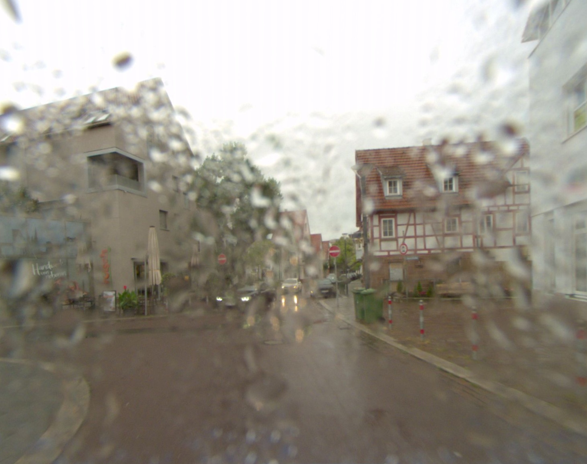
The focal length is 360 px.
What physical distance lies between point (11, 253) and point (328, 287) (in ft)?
64.3

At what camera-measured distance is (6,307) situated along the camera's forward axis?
57.0ft

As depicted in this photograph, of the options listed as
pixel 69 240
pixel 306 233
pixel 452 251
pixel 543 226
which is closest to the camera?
pixel 543 226

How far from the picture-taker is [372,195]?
2483 centimetres

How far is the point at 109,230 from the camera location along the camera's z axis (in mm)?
21643

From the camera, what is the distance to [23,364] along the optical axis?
6.84 metres

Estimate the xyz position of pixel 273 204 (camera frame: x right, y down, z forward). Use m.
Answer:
(-1.57, -1.86, 26.73)

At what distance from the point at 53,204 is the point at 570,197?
85.7 ft

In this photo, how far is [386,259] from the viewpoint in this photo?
23.9m

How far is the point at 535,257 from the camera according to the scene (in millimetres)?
13734

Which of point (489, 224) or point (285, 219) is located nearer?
point (489, 224)

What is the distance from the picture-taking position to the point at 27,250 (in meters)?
18.7

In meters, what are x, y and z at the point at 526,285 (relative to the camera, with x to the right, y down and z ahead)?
(13.44, 3.24, 22.20)

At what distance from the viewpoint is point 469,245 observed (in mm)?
23803

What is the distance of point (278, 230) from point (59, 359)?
54505 mm

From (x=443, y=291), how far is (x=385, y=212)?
7276 mm

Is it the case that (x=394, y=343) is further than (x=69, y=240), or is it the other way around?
(x=69, y=240)

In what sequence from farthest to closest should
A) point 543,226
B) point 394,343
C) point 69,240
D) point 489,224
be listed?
point 489,224
point 69,240
point 543,226
point 394,343

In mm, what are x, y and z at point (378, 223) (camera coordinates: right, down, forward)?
(5258, -437, 24166)

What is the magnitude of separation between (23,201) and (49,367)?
16.8 m

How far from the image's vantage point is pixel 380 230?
24.2 m

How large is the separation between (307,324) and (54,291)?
590 inches

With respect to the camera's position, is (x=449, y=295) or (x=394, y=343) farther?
(x=449, y=295)
